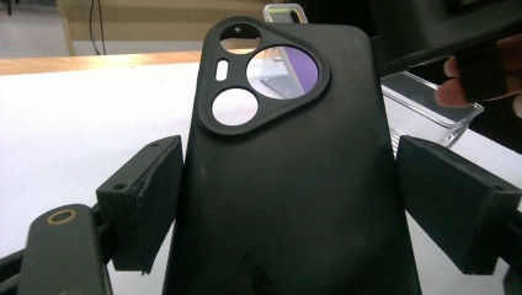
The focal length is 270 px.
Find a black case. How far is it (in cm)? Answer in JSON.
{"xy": [292, 228], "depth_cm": 8.8}
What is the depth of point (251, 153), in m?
0.096
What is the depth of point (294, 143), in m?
0.096
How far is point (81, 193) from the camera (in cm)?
19.1
